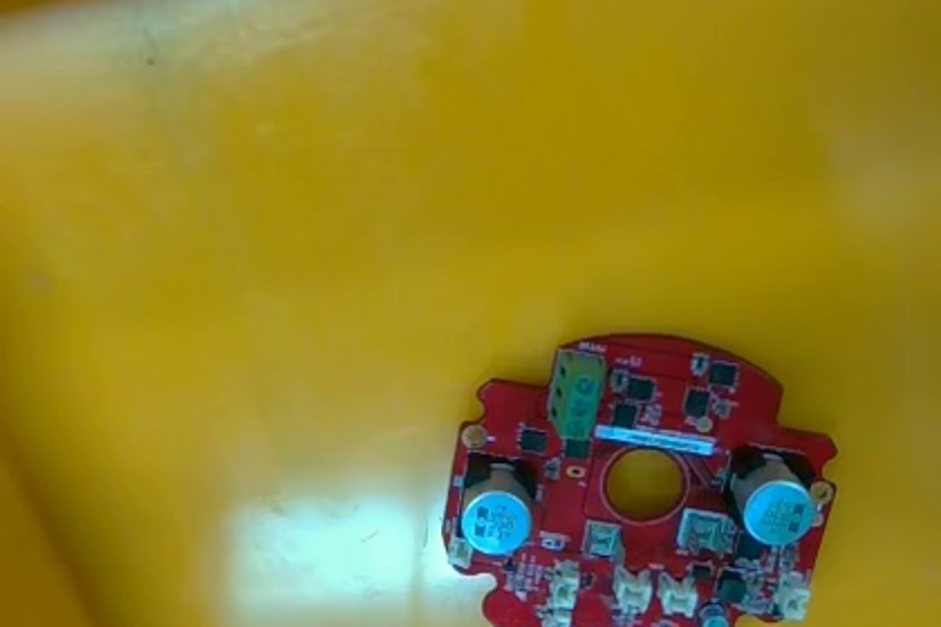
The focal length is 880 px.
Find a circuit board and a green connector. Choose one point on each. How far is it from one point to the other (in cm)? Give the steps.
Circuit board: at (532, 493), depth ≈ 20.4 cm
Green connector: at (576, 390), depth ≈ 20.2 cm
Offset in the image plane ≈ 2.6 cm
Depth offset = 20.4 - 20.2 = 0.2 cm
Total distance = sqrt(offset in the image plane^2 + depth offset^2) = sqrt(2.6^2 + 0.2^2) = 2.6 cm
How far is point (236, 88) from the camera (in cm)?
18.6
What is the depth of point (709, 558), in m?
0.214
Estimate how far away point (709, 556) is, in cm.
21.4
